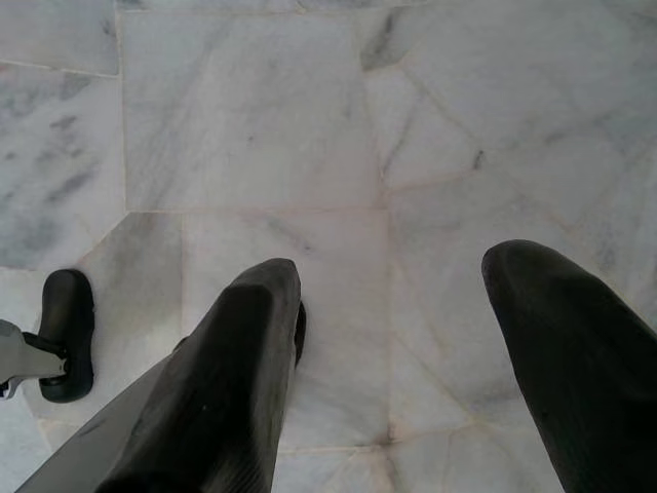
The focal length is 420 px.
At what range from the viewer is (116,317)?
2.117 feet

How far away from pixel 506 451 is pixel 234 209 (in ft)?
1.878

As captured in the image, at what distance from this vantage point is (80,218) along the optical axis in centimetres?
64.7

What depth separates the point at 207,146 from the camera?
2.144 feet

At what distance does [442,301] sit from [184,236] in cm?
41.8

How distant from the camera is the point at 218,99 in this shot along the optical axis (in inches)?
25.78

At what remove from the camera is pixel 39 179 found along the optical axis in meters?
0.646

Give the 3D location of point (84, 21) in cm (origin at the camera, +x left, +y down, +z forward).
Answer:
(38.4, -34.4, 64.7)

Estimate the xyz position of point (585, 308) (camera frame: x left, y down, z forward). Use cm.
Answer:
(-4.2, 1.1, 6.8)

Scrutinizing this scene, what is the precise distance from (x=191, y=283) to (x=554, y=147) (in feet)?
2.028

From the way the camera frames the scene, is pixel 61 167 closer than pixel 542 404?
No

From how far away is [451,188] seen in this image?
0.659m

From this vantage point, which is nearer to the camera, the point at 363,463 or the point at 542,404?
the point at 542,404

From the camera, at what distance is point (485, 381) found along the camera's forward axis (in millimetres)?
652

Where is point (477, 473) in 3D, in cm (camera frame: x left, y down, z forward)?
(-23.1, 36.5, 65.0)

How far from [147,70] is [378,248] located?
45.9cm

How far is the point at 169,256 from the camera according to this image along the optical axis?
2.129 feet

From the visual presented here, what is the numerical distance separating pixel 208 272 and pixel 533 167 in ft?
1.777

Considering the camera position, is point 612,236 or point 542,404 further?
point 612,236

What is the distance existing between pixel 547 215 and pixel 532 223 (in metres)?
0.029

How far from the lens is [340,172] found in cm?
65.6
